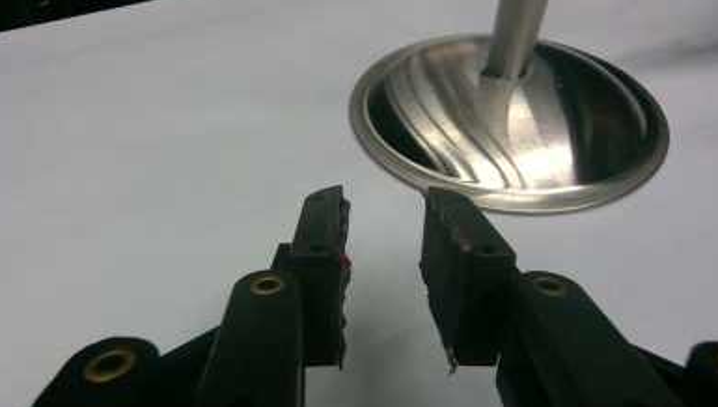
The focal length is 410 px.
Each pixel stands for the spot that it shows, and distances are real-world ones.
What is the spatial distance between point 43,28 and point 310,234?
1.122 ft

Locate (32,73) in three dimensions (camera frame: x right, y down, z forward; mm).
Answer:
(-207, -82, 247)

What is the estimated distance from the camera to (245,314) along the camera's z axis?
61mm

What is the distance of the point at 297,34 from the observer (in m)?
0.266

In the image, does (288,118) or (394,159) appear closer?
(394,159)

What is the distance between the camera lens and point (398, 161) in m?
0.172

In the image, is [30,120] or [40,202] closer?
[40,202]

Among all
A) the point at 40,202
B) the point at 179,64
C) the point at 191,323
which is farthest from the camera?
the point at 179,64

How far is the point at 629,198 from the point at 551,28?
0.474ft

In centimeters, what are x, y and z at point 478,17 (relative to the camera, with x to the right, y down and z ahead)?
(7.8, -12.2, 26.9)

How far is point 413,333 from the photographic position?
12.4 cm

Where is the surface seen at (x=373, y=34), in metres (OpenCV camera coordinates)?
(0.009, -0.108, 0.260)

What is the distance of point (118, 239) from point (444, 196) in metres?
0.129

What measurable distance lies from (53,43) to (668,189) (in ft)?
1.214

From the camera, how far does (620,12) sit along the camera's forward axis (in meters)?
0.266

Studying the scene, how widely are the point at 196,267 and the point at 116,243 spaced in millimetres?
37

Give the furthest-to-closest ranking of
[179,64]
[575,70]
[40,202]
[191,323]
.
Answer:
[179,64]
[575,70]
[40,202]
[191,323]

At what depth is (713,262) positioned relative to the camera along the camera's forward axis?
13.7cm

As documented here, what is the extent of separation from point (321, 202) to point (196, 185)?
0.102 metres

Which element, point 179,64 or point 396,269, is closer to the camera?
point 396,269

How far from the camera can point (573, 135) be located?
176 millimetres

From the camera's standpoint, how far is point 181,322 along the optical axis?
12.9 cm

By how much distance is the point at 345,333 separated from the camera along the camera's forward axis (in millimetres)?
125
